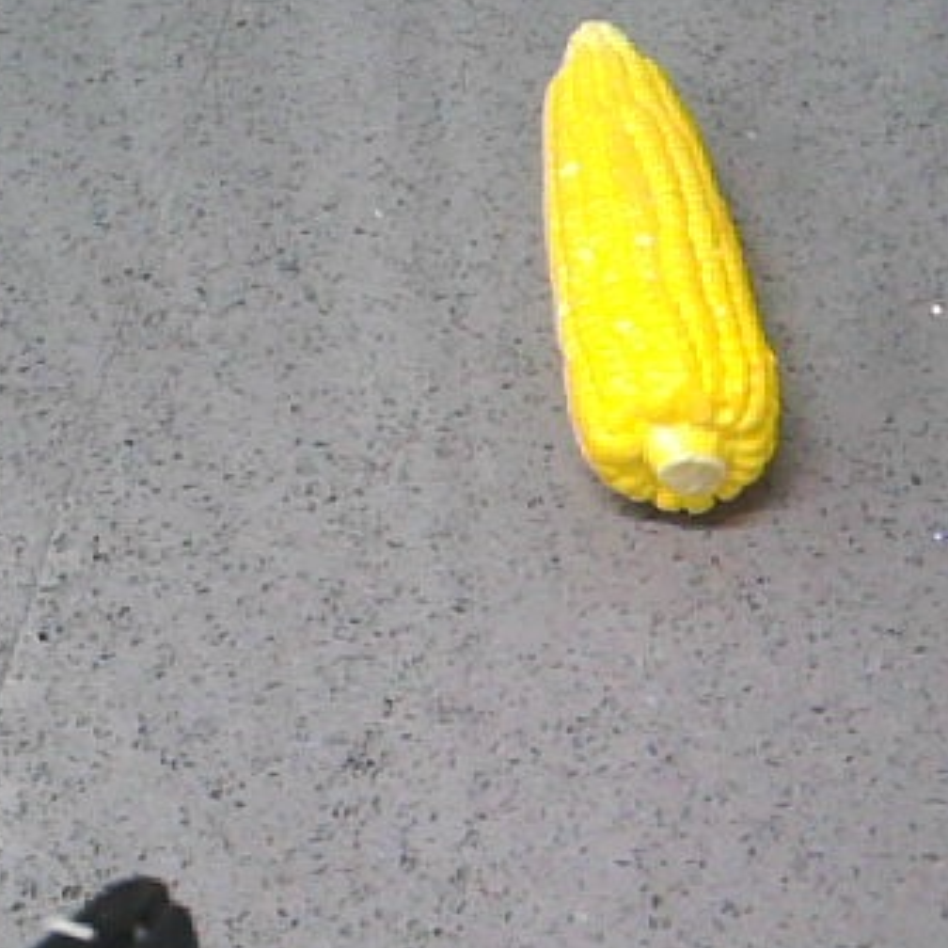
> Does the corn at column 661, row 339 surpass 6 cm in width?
No.
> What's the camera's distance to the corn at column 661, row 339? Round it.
About 32 cm.
